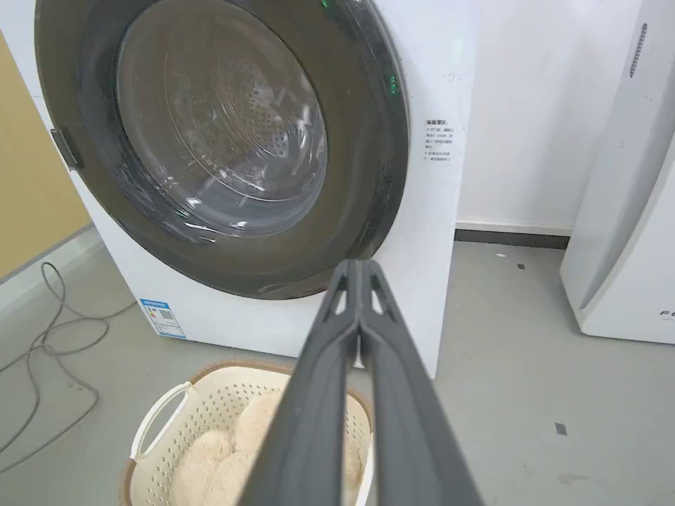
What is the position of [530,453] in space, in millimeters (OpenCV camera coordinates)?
(315, 329, 545)

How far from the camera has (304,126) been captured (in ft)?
1.495

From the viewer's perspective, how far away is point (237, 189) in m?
0.556

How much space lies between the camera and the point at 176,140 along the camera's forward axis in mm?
520

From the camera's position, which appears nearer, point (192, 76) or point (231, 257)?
point (192, 76)

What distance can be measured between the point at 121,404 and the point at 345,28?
2.526 feet

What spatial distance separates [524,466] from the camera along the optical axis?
1.742ft

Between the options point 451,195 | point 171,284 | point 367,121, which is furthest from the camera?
point 171,284

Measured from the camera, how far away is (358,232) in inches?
16.72

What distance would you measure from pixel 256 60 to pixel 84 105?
9.59 inches

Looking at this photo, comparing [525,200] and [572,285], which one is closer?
[572,285]

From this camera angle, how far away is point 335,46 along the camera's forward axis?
0.321 m

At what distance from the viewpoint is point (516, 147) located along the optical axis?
0.826 meters

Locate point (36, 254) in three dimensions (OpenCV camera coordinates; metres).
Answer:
(-0.899, 0.005, 1.047)

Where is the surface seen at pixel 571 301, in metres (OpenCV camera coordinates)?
(0.527, 0.108, 0.748)

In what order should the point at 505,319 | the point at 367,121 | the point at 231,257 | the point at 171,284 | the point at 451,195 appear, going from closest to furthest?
the point at 367,121
the point at 451,195
the point at 231,257
the point at 171,284
the point at 505,319

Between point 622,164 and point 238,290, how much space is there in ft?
2.236

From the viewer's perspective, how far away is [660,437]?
1.754 ft

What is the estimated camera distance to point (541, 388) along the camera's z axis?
0.634 metres

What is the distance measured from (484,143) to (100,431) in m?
1.031

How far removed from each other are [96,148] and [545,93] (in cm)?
86.9

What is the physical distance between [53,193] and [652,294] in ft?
5.047

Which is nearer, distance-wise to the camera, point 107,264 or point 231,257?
point 231,257
